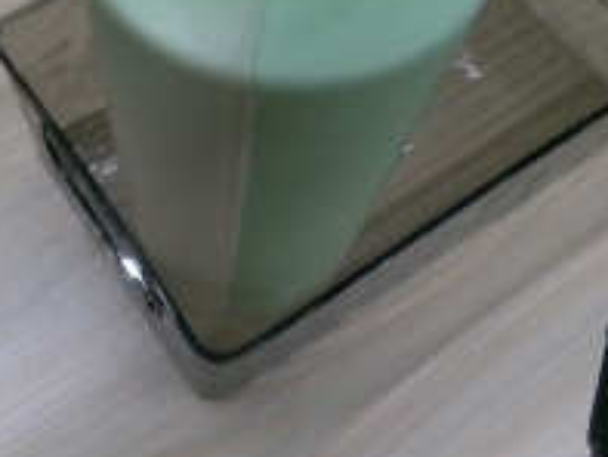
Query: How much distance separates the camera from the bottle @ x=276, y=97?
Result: The camera is 12.7 centimetres from the bottle @ x=276, y=97.
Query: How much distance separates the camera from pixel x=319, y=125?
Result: The camera is 13.6 centimetres from pixel x=319, y=125.
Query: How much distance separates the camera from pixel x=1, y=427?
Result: The camera is 25.1 centimetres from pixel x=1, y=427.
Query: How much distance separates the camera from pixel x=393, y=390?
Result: The camera is 28.4 centimetres from pixel x=393, y=390.
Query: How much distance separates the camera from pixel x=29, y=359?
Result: The camera is 26.4 centimetres from pixel x=29, y=359.
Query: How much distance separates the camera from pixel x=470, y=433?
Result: The camera is 28.1 centimetres from pixel x=470, y=433.
